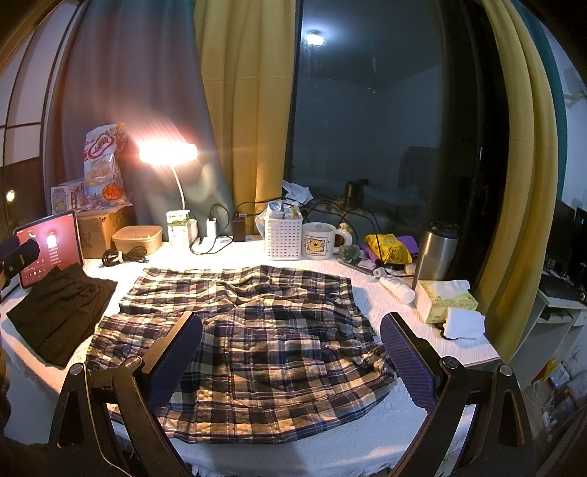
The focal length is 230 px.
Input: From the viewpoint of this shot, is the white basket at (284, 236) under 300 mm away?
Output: nope
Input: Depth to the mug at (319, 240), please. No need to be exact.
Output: about 594 mm
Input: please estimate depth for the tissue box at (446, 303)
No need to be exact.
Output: about 334 mm
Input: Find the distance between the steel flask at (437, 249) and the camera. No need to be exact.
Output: about 401 mm
